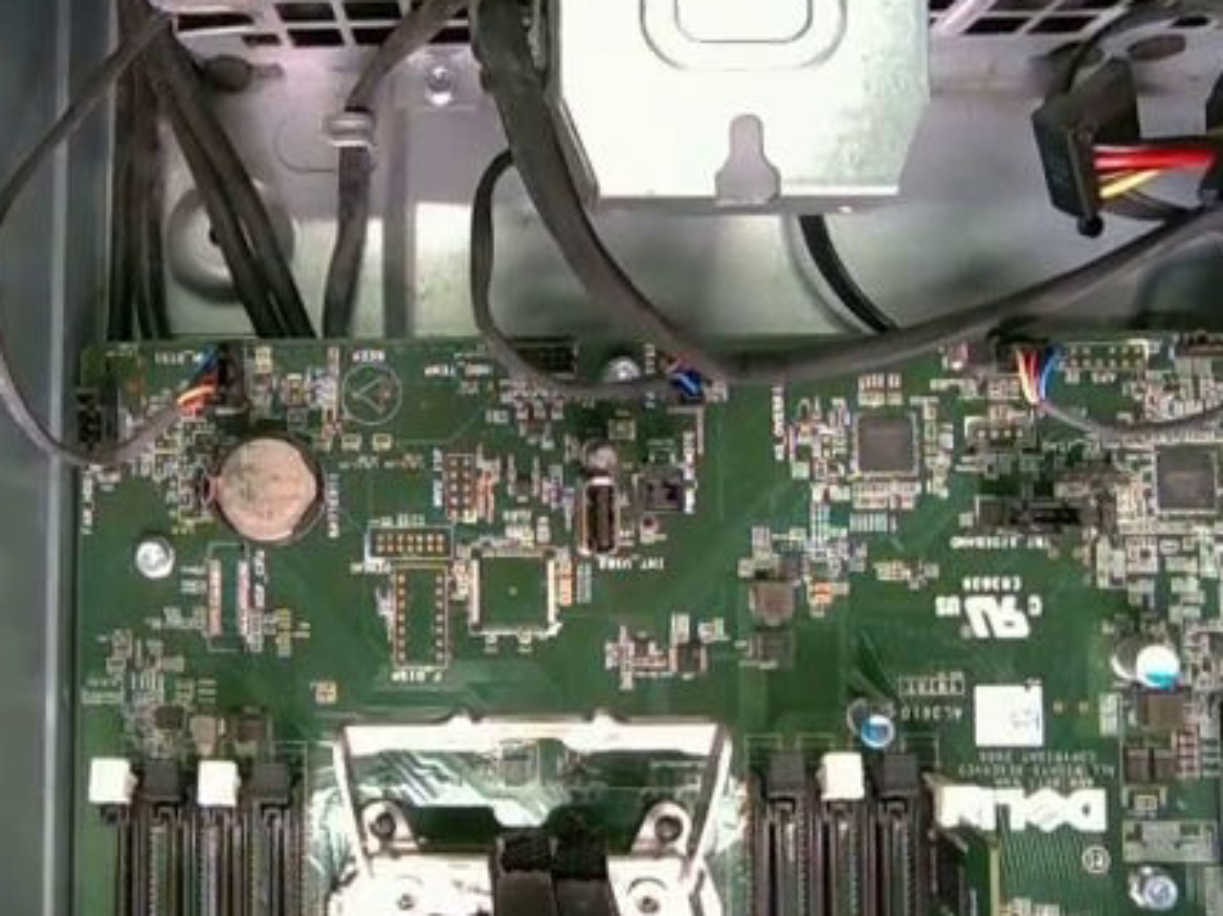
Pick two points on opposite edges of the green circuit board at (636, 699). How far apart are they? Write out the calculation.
Physical size ≈ 22.4 cm
Edge pixels: (78, 690), (1218, 709)
Apparent size = √((1218 − 78)² + (709 − 690)²) = 1140 px
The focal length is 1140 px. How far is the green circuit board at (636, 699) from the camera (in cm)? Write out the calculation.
Depth = focal length × physical size ÷ apparent size = 1140 × 22.4 ÷ 1140 = 22.4 cm
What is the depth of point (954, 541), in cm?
22.2
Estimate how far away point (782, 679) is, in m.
0.222
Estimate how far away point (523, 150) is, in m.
0.157
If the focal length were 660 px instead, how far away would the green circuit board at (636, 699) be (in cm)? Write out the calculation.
Depth = focal length × physical size ÷ apparent size = 660 × 22.4 ÷ 1140 = 13.0 cm
